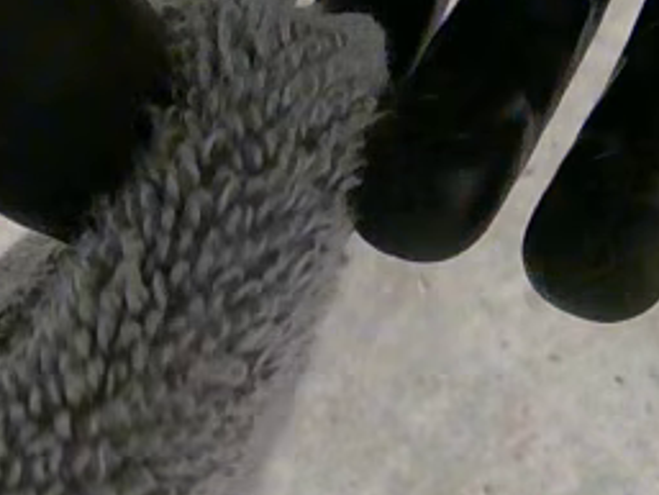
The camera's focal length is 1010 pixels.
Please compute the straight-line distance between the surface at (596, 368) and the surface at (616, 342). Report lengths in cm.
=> 1.9 centimeters
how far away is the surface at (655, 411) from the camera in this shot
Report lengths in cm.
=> 59.1 centimeters
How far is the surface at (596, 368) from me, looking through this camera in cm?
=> 60.6 centimeters
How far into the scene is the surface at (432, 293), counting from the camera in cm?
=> 64.8 centimeters
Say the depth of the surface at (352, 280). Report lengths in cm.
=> 66.5 centimeters
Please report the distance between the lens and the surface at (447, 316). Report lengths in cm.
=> 64.2 centimeters
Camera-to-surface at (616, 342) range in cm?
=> 60.5 centimeters
